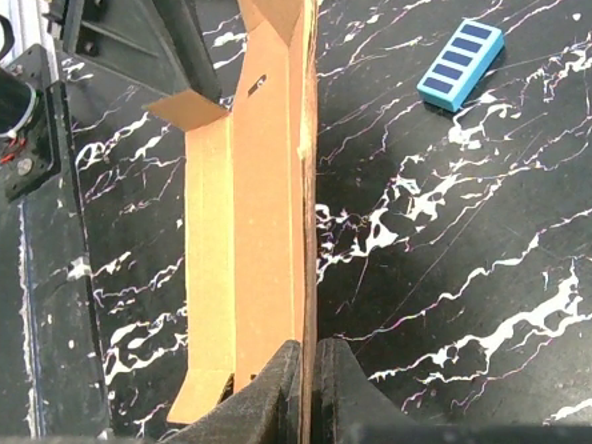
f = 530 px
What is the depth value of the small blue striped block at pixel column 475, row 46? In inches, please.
13.3 in
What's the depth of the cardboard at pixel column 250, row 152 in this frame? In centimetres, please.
31.7 cm
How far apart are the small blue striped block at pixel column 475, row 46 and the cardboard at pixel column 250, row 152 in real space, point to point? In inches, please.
6.4 in
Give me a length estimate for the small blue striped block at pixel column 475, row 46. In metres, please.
0.061 m
